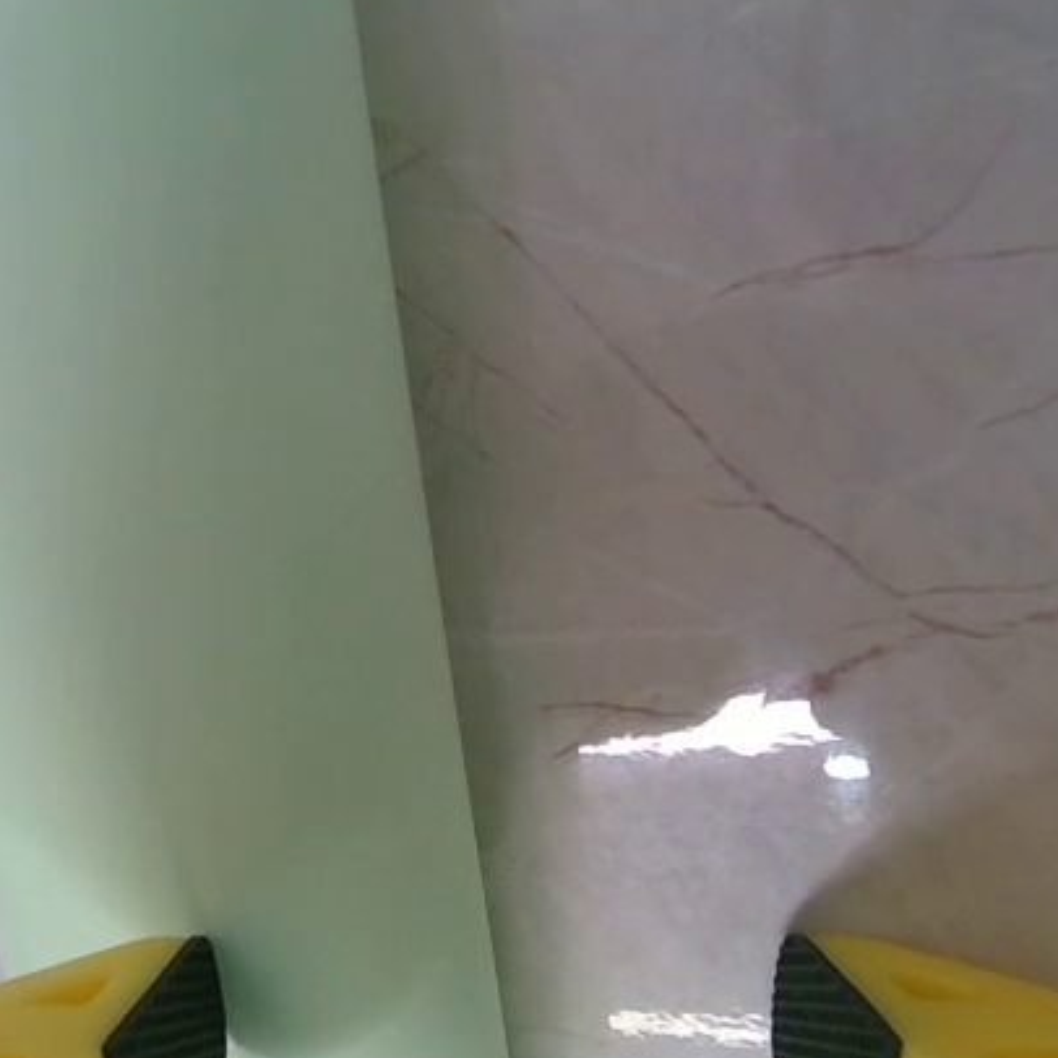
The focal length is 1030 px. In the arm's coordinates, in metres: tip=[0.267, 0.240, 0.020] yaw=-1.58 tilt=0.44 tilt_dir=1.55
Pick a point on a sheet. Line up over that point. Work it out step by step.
Sheet: pixel (105, 493)
Going straight down, the gripper lands at: (547, 906)
Error right in the picture ~ -0.045 m
Error up in the picture ~ 0.039 m
Picture right, in the arm's axes = (cos(yaw), sin(yaw)) = (cos(-1.58), sin(-1.58)) = (-0.009, -1.000)
Picture up, in the arm's axes = (-sin(yaw), cos(yaw)) = (1.000, -0.009)
Move = error right * picture right + error up * picture up = -0.045 * (-0.009, -1.000) + 0.039 * (1.000, -0.009) = (0.039, 0.045) m
Target = tip + move = (0.267, 0.240) + (0.039, 0.045) = (0.306, 0.285) m
Distance to move = sqrt(0.039**2 + 0.045**2) = 0.060 m
Already lined up (within 0.02 m)? 0.060 >= 0.02, so no
